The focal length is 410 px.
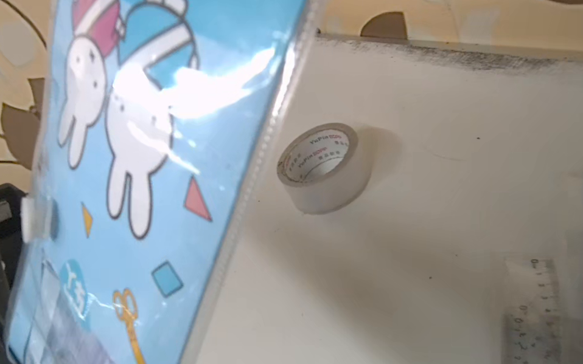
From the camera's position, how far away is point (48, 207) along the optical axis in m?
0.11

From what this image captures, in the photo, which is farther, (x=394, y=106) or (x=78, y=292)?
(x=394, y=106)

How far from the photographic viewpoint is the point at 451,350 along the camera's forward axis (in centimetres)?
33.5

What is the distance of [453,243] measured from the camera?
1.294 ft

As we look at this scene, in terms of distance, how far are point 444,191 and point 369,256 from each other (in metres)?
0.09

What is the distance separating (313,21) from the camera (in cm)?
6.5

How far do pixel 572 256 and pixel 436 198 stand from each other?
0.11 meters

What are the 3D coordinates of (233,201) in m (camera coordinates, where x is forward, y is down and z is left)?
(0.075, 0.003, 0.011)

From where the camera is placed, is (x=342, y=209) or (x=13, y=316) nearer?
(x=13, y=316)

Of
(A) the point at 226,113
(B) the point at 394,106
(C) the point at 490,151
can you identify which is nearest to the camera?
(A) the point at 226,113

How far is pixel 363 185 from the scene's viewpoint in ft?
1.58

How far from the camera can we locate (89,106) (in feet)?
0.32

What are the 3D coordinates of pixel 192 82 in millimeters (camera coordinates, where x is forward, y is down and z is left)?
(78, -18, 19)

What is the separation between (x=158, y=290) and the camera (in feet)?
0.29

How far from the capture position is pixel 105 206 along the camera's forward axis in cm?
9.6

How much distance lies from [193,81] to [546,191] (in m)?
0.38

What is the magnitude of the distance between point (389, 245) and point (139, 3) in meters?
0.37

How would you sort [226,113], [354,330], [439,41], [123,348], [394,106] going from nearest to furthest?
[226,113]
[123,348]
[354,330]
[394,106]
[439,41]

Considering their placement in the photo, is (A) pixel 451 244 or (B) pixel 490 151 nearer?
(A) pixel 451 244

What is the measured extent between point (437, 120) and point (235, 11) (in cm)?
46.1

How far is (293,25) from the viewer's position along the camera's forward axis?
6.6 cm

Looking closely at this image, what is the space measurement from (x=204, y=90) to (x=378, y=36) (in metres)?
0.63

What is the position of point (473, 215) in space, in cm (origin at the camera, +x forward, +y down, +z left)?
(40.5, 3.0, -15.0)
